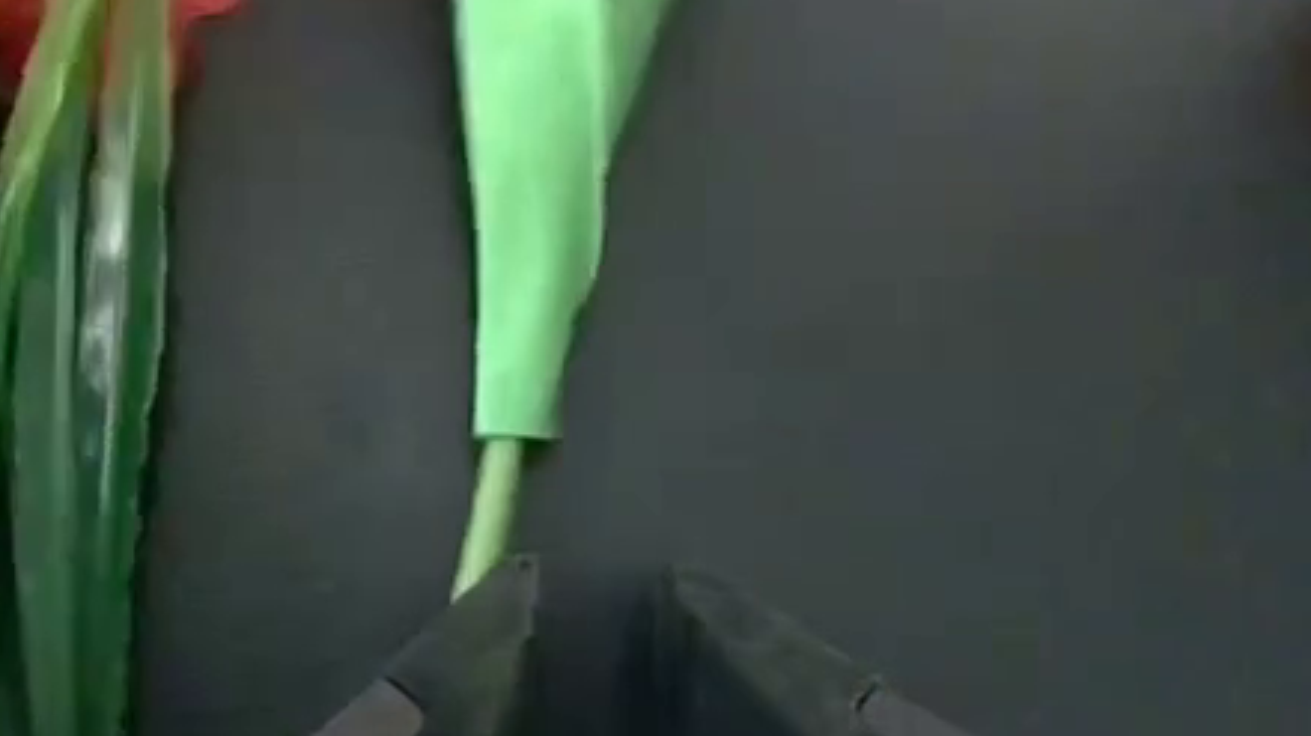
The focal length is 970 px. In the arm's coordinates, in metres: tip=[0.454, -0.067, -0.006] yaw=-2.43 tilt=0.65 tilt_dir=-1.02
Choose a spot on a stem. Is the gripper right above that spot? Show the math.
Stem: at (499, 472)
Where the gripper would land: (610, 608)
Error right in the picture: about -0.013 m
Error up in the picture: about 0.014 m
Picture right, in the arm's axes = (cos(yaw), sin(yaw)) = (cos(-2.43), sin(-2.43)) = (-0.757, -0.653)
Picture up, in the arm's axes = (-sin(yaw), cos(yaw)) = (0.653, -0.757)
Move = error right * picture right + error up * picture up = -0.013 * (-0.757, -0.653) + 0.014 * (0.653, -0.757) = (0.019, -0.002) m
Target = tip + move = (0.454, -0.067) + (0.019, -0.002) = (0.473, -0.069) m
Length of the move = sqrt(0.019^2 + (-0.002)^2) = 0.019 m
Lined up (within 0.02 m)? 0.019 < 0.02, so yes
